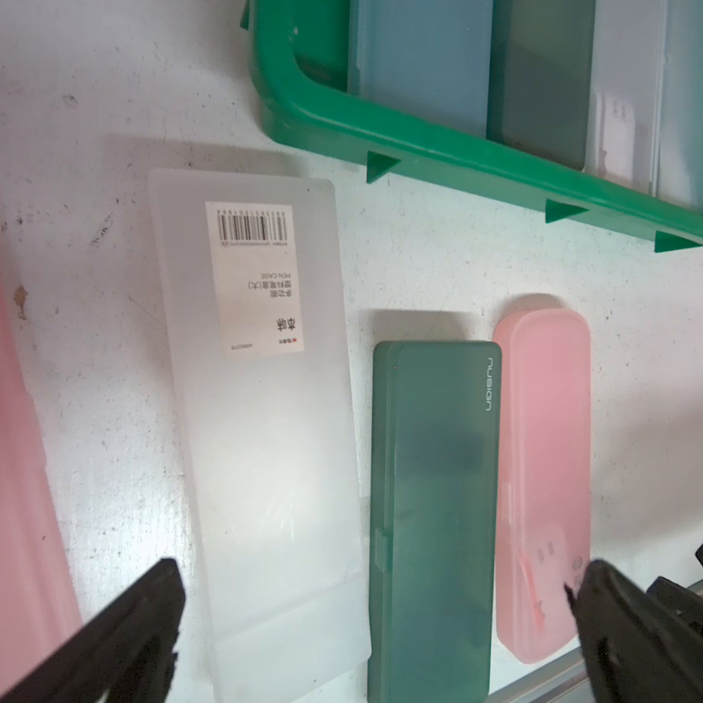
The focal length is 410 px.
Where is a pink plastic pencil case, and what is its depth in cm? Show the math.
Location: (545, 501)
Edges: (542, 309), (543, 658)
Size in the image = sqrt((543 - 542)^2 + (658 - 309)^2) = 349 px
Real size ≈ 22.1 cm
Depth = focal length * real size / size in the image = 410 * 22.1 / 349 = 26.0 cm
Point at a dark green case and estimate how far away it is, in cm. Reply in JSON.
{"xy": [435, 381], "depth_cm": 20.7}
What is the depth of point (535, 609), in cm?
27.0
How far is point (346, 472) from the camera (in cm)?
18.6
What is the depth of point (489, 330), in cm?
25.3
